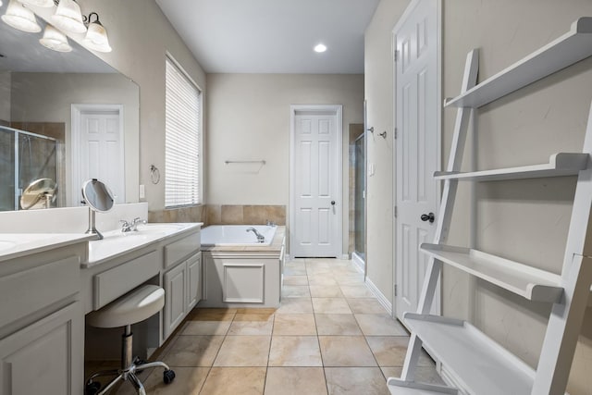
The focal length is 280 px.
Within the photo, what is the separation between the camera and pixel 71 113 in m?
1.57

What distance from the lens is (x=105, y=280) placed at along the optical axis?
3.81 feet

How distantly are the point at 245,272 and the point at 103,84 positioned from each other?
5.78 feet

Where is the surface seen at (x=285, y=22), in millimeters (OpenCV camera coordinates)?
(-112, -1845, 2939)

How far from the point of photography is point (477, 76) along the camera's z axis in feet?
4.16

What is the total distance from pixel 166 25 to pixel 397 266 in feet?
10.4

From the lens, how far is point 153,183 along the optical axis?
2537 mm

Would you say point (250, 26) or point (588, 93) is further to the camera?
point (250, 26)

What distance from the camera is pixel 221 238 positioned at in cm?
388

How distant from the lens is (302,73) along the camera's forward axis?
13.7 feet

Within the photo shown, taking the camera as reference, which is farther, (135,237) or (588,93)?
(135,237)

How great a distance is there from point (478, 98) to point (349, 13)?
2.19 metres

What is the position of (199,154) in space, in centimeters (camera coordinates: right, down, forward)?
(-137, -62, 396)

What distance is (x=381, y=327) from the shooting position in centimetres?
214

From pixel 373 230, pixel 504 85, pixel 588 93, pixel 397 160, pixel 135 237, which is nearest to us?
pixel 588 93

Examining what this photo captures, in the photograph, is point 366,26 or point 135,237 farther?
point 366,26

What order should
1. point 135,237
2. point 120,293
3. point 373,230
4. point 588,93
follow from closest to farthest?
1. point 588,93
2. point 120,293
3. point 135,237
4. point 373,230

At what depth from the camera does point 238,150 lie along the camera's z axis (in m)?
4.19

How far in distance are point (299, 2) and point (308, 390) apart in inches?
122

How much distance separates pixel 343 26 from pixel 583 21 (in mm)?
2782

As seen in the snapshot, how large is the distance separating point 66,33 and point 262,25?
1.94 m

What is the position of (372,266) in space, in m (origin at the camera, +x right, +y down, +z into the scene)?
(0.79, 0.72, 2.89)

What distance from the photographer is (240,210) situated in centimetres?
418
